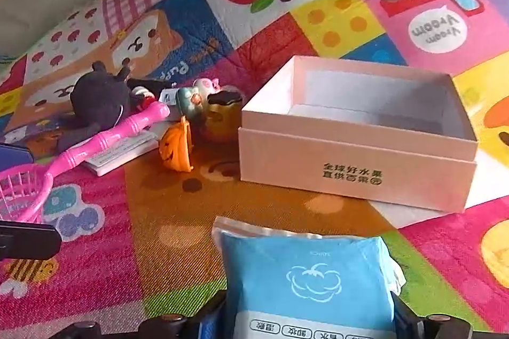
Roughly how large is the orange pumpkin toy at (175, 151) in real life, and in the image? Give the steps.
Actual size ≈ 4.7 cm
Endpoints: (175, 121), (175, 171)
Apparent size = 171 - 121 = 50 px
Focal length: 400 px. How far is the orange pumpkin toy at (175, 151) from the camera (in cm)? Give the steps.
Depth = focal length × actual size / apparent size = 400 × 4.7 / 50 = 37.6 cm
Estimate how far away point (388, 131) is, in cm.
30.0
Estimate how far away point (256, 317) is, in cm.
10.7
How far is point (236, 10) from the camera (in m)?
0.549
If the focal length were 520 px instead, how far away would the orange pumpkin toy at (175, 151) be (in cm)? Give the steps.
Depth = focal length × actual size / apparent size = 520 × 4.7 / 50 = 48.9 cm
